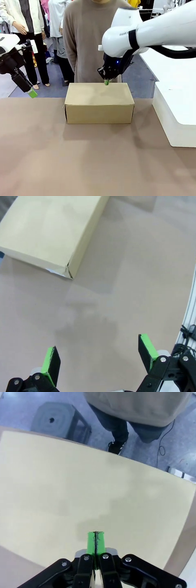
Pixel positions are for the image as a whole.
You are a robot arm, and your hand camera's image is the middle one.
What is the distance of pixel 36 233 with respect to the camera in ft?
0.94

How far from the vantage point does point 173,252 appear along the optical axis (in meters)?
0.44

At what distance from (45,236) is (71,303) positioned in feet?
0.62

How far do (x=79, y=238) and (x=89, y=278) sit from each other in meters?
0.14

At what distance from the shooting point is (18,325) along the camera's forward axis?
0.38 m

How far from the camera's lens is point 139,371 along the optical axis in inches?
15.25

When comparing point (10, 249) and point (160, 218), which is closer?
point (10, 249)

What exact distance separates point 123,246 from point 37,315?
1.044 feet

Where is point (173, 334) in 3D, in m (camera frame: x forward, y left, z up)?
(0.407, -0.236, -0.125)

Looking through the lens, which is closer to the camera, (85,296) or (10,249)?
(10,249)

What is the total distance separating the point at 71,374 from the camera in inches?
14.66

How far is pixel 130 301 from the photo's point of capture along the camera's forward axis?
0.41m

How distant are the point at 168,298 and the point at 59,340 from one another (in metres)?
0.34

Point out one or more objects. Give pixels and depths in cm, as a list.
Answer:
- box (50, 230): 29.0 cm

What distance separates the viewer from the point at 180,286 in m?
0.42

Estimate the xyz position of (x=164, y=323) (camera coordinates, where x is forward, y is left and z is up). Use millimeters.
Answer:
(408, -199, -87)

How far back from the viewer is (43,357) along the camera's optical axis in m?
0.37

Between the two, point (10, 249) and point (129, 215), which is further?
point (129, 215)
